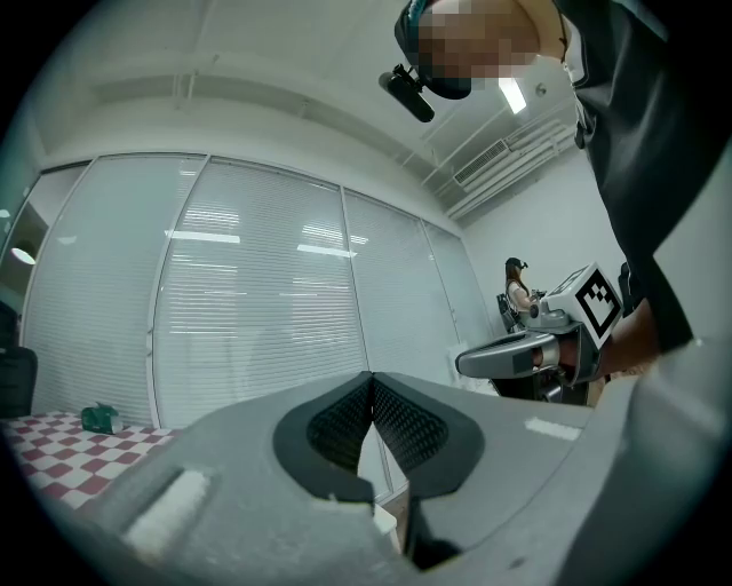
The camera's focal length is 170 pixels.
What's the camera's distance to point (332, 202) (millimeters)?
1314 millimeters

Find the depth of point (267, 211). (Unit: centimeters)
96.3 centimeters

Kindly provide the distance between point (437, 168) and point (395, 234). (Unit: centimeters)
162.4 centimeters

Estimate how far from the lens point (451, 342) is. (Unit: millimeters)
1507 millimeters

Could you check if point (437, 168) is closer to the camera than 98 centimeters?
no

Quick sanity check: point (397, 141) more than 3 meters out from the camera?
no

